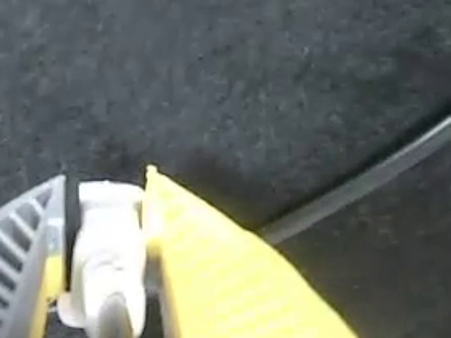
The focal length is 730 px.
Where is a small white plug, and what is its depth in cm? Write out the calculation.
Location: (109, 266)
Edges: (71, 263), (143, 265)
Apparent size = √((143 − 71)² + (265 − 263)²) = 72 px
True size ≈ 1.1 cm
Distance = focal length × true size / apparent size = 730 × 1.1 / 72 = 11.2 cm
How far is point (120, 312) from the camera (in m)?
0.110
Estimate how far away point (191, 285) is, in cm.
10.3
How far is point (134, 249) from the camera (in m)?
0.116
